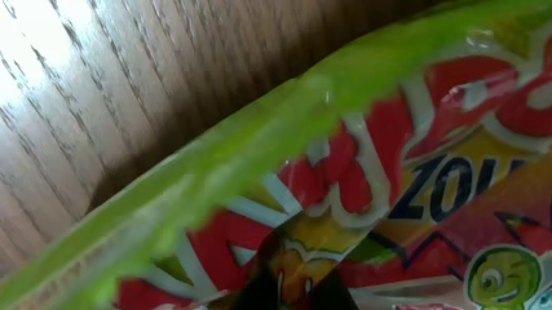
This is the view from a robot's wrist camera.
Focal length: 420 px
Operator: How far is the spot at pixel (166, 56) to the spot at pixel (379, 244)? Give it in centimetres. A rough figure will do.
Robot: 6 cm
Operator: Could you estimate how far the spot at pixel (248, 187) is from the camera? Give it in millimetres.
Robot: 71 mm
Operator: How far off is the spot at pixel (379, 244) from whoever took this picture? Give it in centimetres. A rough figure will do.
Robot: 9 cm
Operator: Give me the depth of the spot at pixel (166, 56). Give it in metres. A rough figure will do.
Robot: 0.07 m
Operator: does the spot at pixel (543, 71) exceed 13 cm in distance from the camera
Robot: nope
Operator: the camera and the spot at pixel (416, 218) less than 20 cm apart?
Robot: yep
